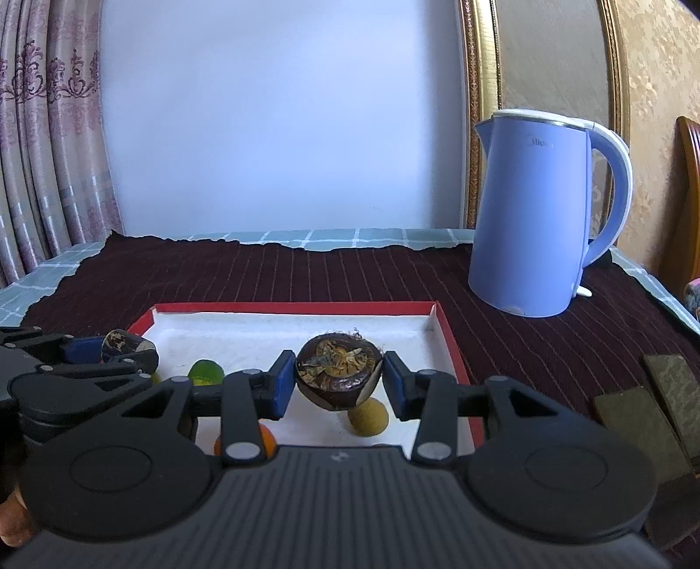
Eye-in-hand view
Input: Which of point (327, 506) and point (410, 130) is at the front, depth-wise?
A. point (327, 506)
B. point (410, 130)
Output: A
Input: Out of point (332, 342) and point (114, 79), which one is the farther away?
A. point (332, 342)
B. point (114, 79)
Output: B
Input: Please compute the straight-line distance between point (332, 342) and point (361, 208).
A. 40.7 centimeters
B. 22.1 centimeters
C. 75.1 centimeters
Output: C
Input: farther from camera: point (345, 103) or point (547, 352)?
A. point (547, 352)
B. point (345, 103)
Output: B
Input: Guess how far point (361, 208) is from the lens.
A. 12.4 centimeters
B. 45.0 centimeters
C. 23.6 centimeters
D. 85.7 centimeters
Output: D
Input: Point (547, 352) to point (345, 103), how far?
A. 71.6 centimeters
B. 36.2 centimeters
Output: A
